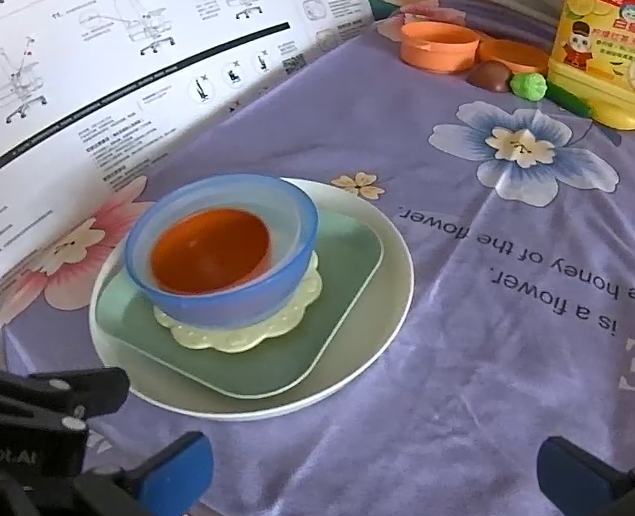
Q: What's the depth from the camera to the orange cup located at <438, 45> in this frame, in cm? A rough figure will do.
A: 52 cm
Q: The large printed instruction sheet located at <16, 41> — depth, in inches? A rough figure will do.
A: 15 in
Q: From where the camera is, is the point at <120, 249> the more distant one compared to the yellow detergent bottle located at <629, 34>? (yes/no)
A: No
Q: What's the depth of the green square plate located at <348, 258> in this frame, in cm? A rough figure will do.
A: 30 cm
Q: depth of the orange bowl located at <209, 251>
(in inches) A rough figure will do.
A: 11 in
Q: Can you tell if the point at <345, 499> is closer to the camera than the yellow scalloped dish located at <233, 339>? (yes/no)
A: Yes
